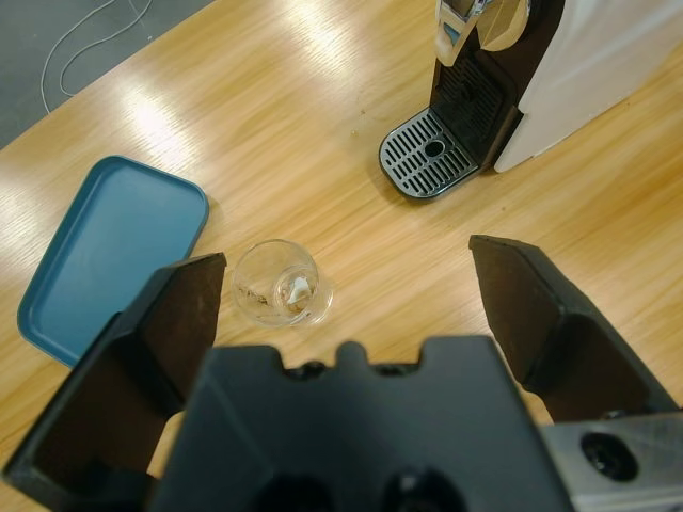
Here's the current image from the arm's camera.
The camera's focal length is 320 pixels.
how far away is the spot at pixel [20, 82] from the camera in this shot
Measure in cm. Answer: 147.0 centimetres.
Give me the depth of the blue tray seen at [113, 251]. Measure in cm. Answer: 37.0 centimetres.
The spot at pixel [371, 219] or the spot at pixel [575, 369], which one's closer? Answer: The spot at pixel [575, 369].
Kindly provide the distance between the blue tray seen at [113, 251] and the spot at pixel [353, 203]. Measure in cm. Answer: 28.7 centimetres.
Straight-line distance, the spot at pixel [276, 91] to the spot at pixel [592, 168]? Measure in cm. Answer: 35.7 centimetres.
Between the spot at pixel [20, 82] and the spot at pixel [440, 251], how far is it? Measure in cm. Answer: 225.7 centimetres.
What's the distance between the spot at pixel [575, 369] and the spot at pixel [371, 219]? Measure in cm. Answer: 27.8 centimetres.
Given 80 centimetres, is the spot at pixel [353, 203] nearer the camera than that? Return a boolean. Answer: True
